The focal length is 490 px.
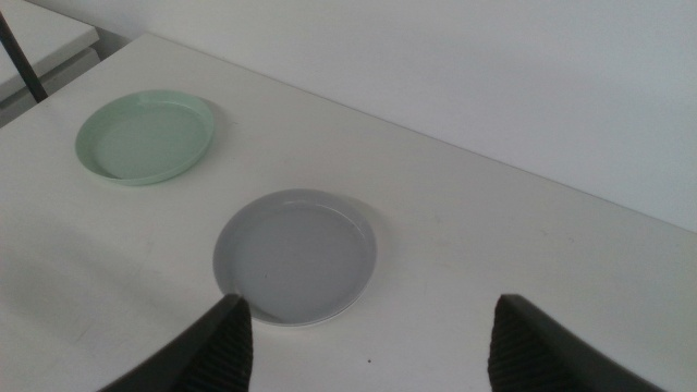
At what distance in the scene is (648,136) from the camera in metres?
0.56

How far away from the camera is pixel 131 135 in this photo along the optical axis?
0.69 metres

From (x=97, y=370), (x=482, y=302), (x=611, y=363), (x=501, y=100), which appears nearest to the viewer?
(x=611, y=363)

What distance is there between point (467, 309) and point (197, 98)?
0.47 m

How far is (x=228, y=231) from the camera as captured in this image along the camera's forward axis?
1.882ft

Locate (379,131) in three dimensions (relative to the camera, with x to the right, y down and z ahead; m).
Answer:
(0.045, -0.093, 0.716)

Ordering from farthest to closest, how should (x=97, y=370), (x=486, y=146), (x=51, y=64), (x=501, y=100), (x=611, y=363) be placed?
1. (x=51, y=64)
2. (x=486, y=146)
3. (x=501, y=100)
4. (x=97, y=370)
5. (x=611, y=363)

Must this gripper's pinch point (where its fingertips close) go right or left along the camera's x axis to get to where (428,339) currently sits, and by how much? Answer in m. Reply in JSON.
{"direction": "right", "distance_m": 0.077}

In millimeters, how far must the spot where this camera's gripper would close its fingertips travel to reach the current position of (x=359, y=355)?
412

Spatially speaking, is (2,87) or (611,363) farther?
(2,87)

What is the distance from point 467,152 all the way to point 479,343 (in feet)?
0.91

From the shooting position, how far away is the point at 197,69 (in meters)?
0.80

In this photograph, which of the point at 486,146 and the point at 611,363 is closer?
the point at 611,363

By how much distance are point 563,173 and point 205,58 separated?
22.87 inches

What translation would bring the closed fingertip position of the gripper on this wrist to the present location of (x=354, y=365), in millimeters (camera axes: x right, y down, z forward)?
(-1, 141, 382)

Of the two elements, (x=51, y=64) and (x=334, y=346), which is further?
(x=51, y=64)

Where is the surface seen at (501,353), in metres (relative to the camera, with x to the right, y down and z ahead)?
(0.034, 0.036, 0.111)

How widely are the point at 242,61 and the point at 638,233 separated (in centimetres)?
63.5

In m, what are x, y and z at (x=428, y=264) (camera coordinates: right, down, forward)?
(0.094, 0.081, 0.580)

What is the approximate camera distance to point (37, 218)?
0.61 m

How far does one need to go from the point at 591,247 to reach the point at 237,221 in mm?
425

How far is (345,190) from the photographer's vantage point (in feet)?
2.11

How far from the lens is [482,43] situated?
1.927 feet

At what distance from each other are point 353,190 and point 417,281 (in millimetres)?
150

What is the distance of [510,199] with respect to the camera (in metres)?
0.64

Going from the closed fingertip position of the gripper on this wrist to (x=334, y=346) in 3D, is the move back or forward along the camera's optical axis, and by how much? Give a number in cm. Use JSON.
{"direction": "forward", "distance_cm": 39.7}

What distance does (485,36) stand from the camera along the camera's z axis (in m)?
0.58
